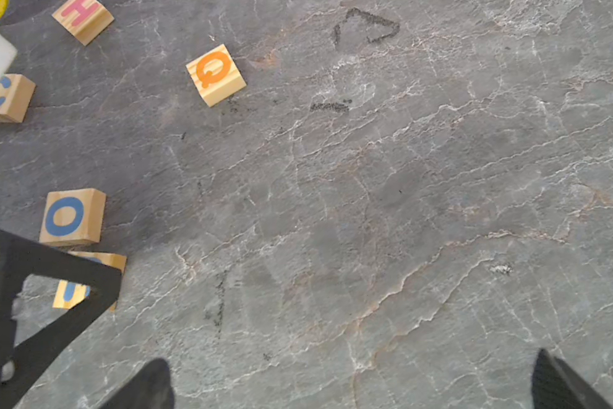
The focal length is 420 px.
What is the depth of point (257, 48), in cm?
31.1
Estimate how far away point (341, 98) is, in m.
0.290
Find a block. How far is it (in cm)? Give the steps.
Pixel: (213, 70)
Endpoints: (204, 55), (227, 97)
Apparent span = √((227 − 204)² + (97 − 55)²) = 48 px
True span ≈ 3.3 cm
Distance from the camera = focal length × true span / apparent span = 420 × 3.3 / 48 = 28.9 cm
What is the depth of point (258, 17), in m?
0.321
